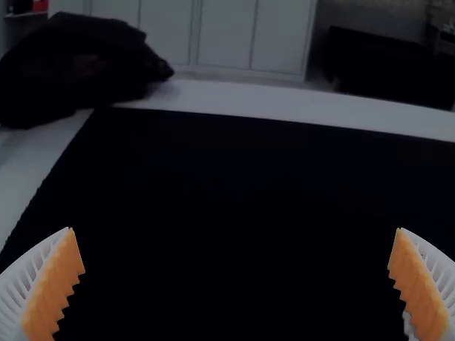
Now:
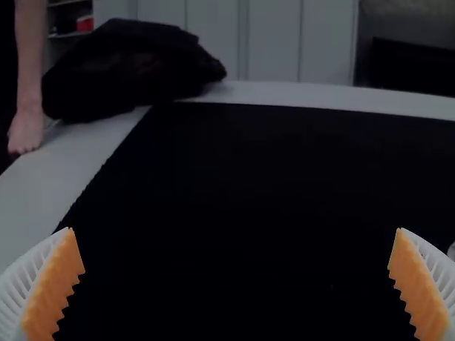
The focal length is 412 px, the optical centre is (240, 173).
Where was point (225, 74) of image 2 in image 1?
[172, 73]
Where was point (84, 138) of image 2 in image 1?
[23, 148]
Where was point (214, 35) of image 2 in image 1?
[167, 19]
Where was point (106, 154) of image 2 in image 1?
[44, 170]
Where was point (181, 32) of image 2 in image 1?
[129, 29]
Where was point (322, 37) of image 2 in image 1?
[277, 24]
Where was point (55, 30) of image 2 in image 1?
[11, 10]
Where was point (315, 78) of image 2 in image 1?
[266, 65]
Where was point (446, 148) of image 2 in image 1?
[406, 172]
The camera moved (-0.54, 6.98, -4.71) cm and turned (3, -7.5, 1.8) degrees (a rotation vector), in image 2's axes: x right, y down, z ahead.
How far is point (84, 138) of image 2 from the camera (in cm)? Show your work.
Same point in image 1: (23, 148)
Lens distortion: too large to triangulate
Depth ≈ 74.9 cm
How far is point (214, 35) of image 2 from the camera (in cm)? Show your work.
Same point in image 1: (167, 19)
Lens distortion: too large to triangulate
Depth ≈ 339.9 cm
